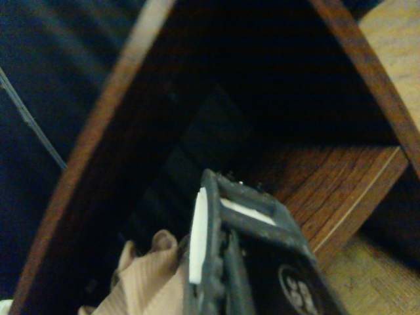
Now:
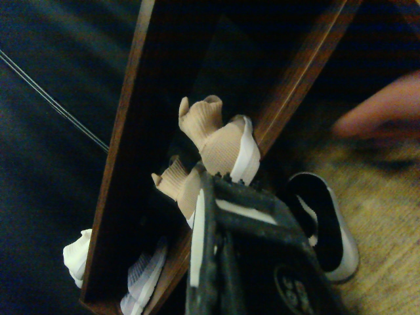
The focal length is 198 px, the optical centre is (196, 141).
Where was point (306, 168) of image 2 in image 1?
hidden
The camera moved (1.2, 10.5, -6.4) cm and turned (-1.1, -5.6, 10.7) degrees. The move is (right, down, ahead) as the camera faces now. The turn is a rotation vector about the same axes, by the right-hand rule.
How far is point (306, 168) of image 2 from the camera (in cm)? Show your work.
Same point in image 1: hidden, so can't triangulate
Depth by eye ≈ 27.1 cm
